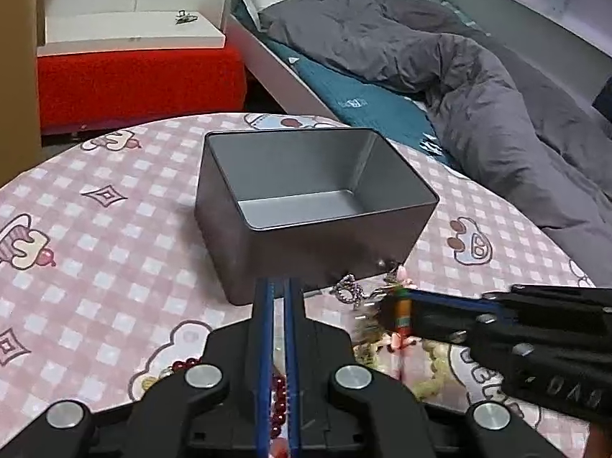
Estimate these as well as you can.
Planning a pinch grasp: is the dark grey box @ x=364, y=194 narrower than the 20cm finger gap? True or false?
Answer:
true
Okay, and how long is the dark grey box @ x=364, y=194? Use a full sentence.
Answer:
The estimate for the length of the dark grey box @ x=364, y=194 is 16.1cm.
